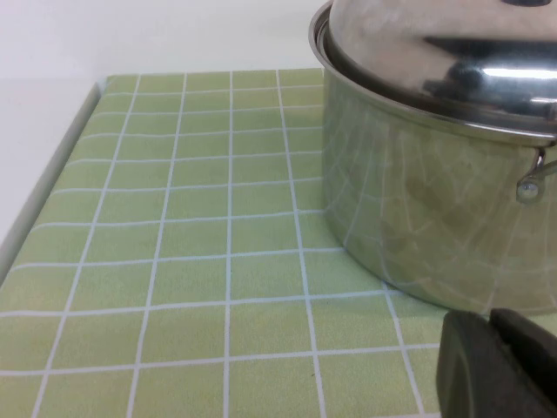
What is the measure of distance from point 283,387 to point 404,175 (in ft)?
0.400

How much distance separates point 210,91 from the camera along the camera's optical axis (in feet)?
1.697

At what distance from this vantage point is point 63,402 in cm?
26.4

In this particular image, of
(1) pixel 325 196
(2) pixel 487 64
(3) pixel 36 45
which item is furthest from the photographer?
(3) pixel 36 45

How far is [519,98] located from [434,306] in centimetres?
13.0

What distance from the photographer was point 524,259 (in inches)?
10.36

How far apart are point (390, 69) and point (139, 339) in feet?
0.634

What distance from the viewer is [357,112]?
10.37 inches

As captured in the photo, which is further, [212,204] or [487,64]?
[212,204]

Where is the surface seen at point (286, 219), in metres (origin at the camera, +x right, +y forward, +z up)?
(0.008, 0.365, -0.002)

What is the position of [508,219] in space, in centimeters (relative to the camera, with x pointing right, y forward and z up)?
(10.9, 24.8, -0.2)

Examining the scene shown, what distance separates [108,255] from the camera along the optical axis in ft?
1.131

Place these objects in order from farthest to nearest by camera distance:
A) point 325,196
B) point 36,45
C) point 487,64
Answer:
point 36,45
point 325,196
point 487,64

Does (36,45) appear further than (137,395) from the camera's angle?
Yes

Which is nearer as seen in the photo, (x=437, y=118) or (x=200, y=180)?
(x=437, y=118)

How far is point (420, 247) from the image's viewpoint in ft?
0.919

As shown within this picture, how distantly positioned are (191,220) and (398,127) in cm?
17.5

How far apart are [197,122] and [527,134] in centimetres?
31.7

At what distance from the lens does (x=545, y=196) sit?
0.775ft

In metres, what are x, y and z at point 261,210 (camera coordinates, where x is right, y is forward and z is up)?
(-0.010, 0.373, 0.004)

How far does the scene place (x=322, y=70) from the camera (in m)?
0.541

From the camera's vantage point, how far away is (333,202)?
33.2 centimetres

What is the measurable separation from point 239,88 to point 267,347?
310 mm
